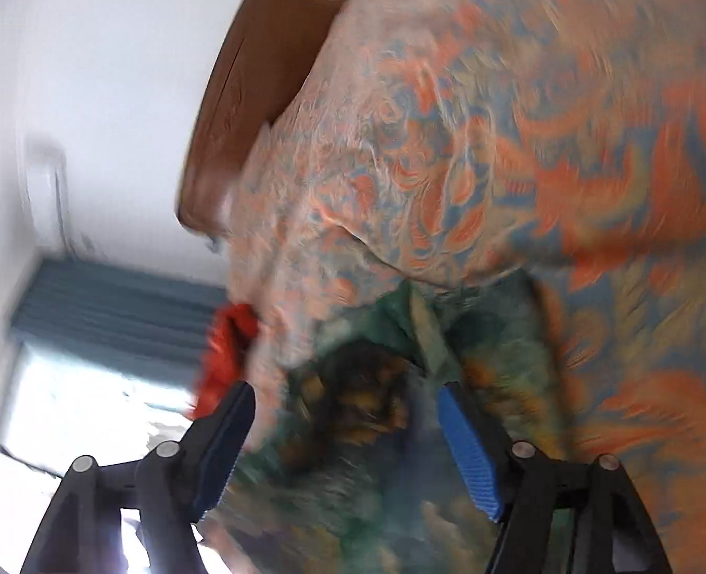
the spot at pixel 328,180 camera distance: 60.6 centimetres
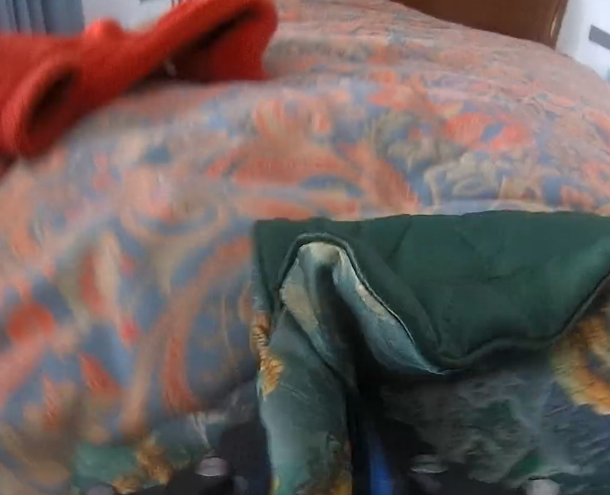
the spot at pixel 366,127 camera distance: 28.3 centimetres
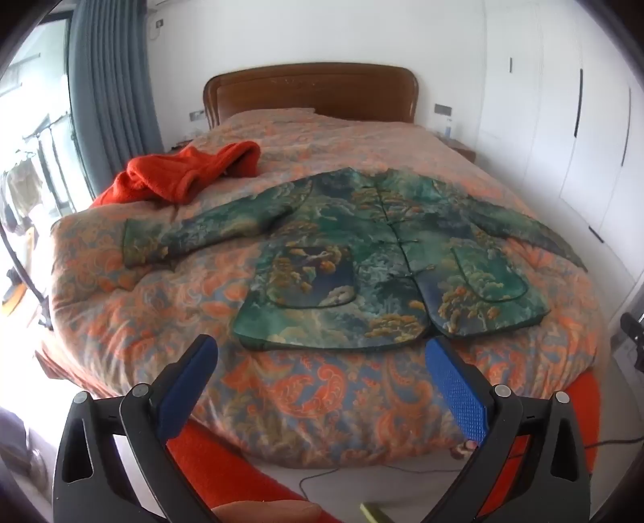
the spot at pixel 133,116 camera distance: 137.7 centimetres
